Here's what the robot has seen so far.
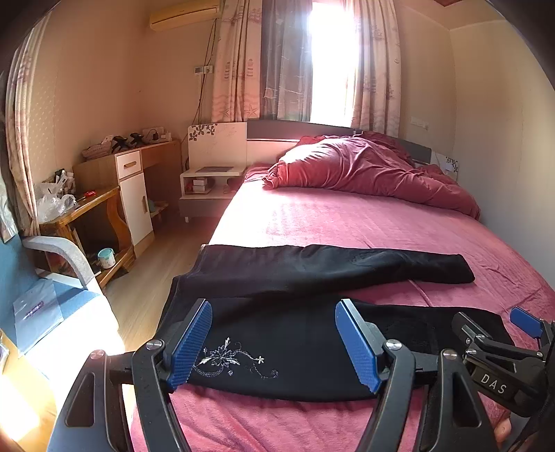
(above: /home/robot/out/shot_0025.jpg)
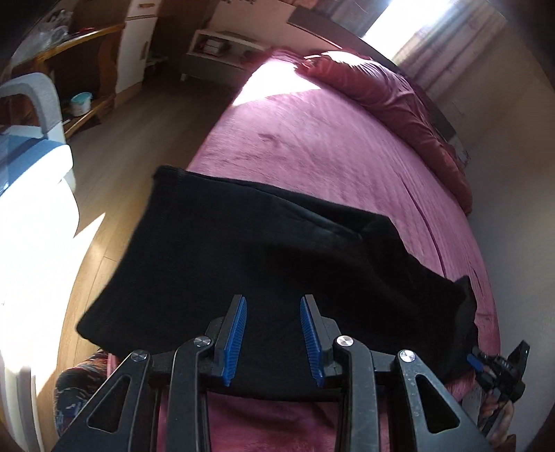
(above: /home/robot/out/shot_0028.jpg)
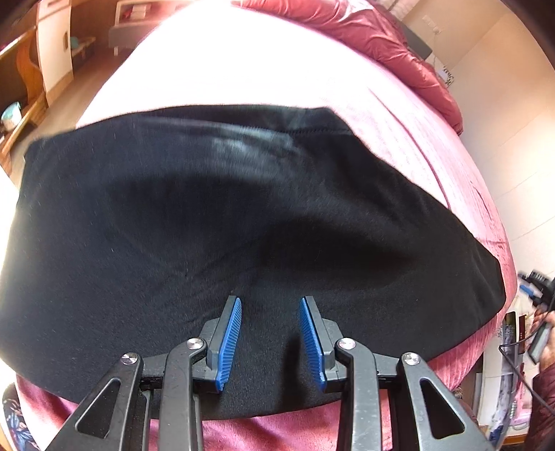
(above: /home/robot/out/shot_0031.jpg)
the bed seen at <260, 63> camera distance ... 28 centimeters.
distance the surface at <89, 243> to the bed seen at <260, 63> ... 33 centimeters.
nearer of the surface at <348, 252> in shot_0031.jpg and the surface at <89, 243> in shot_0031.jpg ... The surface at <89, 243> in shot_0031.jpg.
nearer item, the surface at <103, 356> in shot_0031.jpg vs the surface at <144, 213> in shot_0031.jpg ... The surface at <103, 356> in shot_0031.jpg.
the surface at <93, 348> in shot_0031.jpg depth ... 7 centimeters.
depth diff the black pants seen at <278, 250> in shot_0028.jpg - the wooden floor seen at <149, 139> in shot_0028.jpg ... -59 centimeters.
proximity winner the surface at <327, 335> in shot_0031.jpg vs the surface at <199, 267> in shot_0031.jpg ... The surface at <327, 335> in shot_0031.jpg.
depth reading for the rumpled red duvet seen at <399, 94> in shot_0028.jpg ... 80 centimeters.
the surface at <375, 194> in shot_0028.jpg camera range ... 38 centimeters.
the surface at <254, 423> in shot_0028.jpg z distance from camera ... 13 centimeters.
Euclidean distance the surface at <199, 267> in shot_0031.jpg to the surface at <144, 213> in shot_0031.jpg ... 5 centimeters.
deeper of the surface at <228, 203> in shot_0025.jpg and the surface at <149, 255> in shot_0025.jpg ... The surface at <228, 203> in shot_0025.jpg.
